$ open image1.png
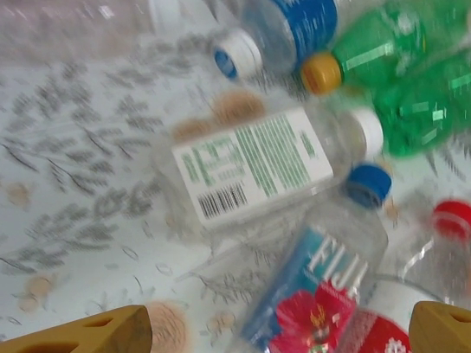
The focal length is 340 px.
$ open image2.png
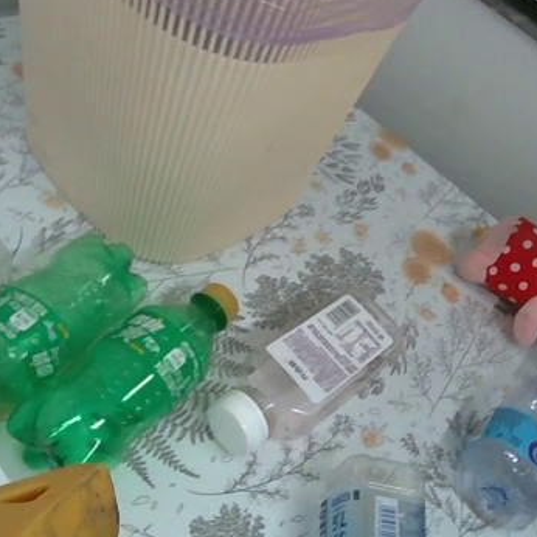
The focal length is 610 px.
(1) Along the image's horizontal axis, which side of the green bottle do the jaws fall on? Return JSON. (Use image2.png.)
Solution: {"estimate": "right"}
